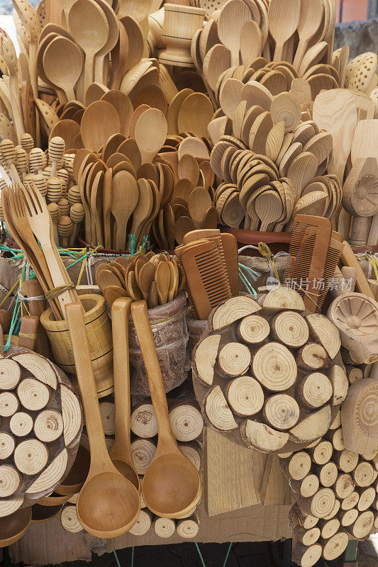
1. Measure longest side of the large wooden ladle at x=104, y=478. (Unit: inches) Return JSON.
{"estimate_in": 12.3}
2. Please report the distance between the lens and the large wooden ladle at x=104, y=478. (Unit: inches) Return JSON.
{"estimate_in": 31.6}
3. distance camera the wooden fork at x=28, y=243
(Unit: inches) Return JSON.
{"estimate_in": 31.5}
